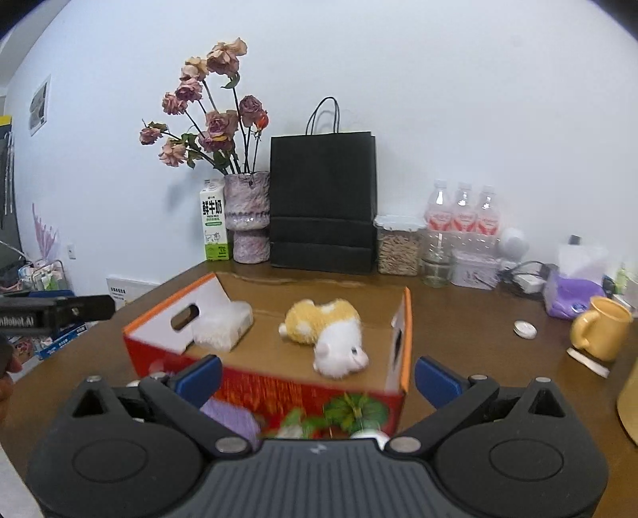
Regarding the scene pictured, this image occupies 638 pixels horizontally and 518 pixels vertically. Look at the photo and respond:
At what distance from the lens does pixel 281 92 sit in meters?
0.686

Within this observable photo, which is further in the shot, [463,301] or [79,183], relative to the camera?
[79,183]

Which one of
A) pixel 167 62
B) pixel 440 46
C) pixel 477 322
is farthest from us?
pixel 167 62

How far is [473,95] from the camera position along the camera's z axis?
0.550m

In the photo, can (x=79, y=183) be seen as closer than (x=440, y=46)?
No

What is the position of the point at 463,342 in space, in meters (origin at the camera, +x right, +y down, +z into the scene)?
(0.218, 0.082, 0.412)

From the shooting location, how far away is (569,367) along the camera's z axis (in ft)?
1.035

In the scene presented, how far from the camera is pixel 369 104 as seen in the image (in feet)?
2.111

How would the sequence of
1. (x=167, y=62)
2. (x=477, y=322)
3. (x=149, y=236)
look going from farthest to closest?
(x=149, y=236)
(x=167, y=62)
(x=477, y=322)

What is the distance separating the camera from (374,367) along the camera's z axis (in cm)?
36.8

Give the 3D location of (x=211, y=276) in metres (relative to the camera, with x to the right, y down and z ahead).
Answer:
(-0.191, -0.021, 0.496)

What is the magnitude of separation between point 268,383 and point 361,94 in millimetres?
710

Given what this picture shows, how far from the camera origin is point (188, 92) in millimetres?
499

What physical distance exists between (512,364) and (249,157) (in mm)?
730

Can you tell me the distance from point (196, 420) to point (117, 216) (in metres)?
1.325

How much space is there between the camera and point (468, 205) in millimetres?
646

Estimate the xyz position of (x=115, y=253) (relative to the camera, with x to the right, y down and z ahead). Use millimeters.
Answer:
(-930, -159, 1112)

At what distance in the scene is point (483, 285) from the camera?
0.595 meters

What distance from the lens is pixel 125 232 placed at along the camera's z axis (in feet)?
3.440

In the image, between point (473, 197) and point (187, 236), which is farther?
point (187, 236)

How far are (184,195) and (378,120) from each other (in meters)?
0.662

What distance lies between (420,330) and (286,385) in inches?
10.95

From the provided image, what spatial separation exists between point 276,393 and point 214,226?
2.128 ft
